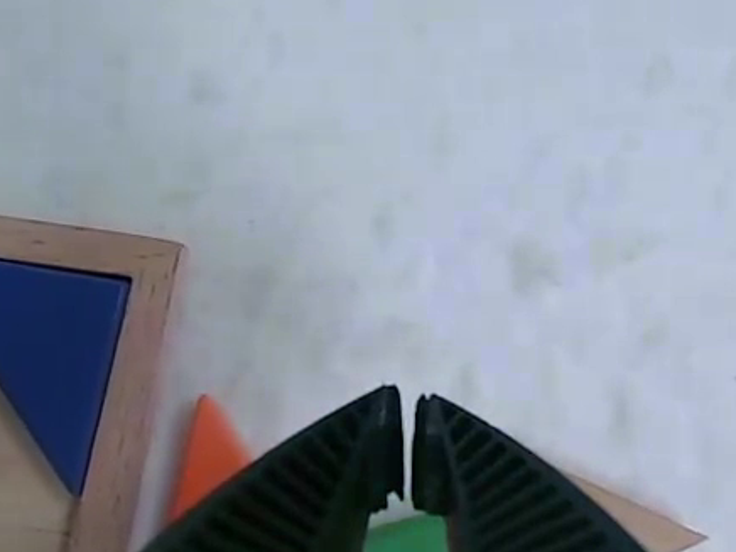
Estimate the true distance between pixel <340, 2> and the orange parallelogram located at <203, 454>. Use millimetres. Looks like 115 millimetres.
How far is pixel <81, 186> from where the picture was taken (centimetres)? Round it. I'd estimate 19 centimetres.
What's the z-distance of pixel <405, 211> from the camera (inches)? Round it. Maybe 7 inches.
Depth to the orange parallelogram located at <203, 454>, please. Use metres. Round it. The orange parallelogram located at <203, 454> sits about 0.17 metres away.
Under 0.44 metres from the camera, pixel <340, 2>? yes
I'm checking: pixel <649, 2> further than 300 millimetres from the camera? no
